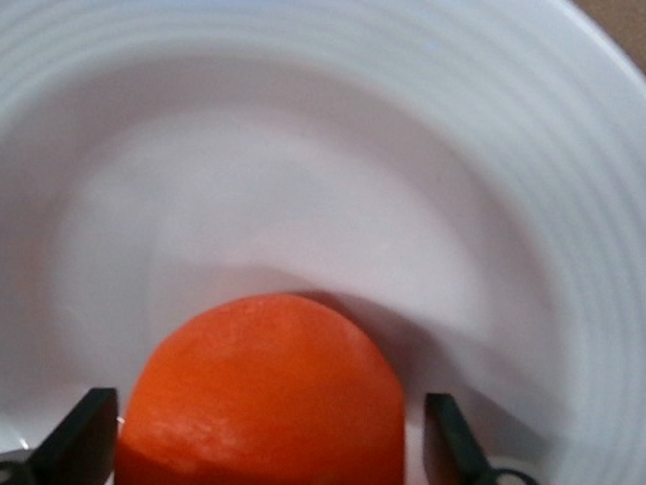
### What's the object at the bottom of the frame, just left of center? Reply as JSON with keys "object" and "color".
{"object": "round, smooth fruit-like item", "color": "red-orange"}

### how far away is the surface at column 241, row 205 from the camera in this shot
(Unit: centimetres) Number only.
13.6

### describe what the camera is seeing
A close-up of a smooth, rounded red-orange object between two black gripper fingers, in a white dish with a ridged rim.

### Which is closer to where the photo was taken from, the surface at column 178, row 61 or the surface at column 88, row 296?
surface at column 178, row 61

### Can you estimate how far the red-orange orange near column 261, row 418 is from the surface at column 302, row 439 in centimetres? Number only.
1.0

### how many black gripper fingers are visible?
Two

### Quick one: depth of the red-orange orange near column 261, row 418 in centimetres? Number only.
11.8

